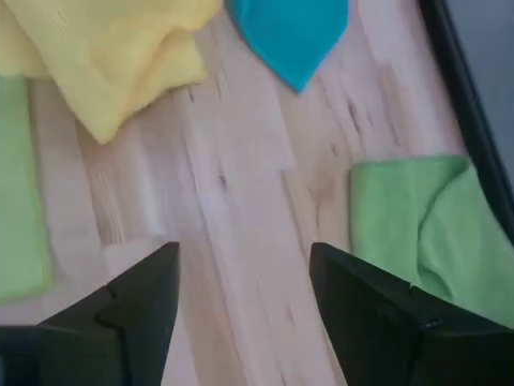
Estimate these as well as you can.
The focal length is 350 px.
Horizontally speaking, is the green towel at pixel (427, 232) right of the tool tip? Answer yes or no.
yes

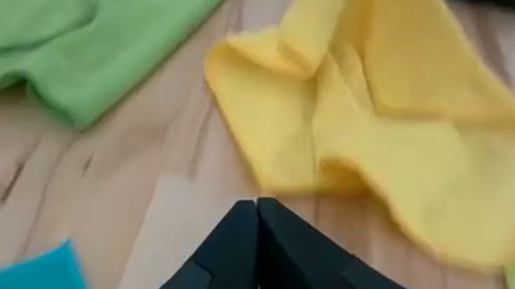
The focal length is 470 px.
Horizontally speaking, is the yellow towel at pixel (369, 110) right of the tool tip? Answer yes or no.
yes

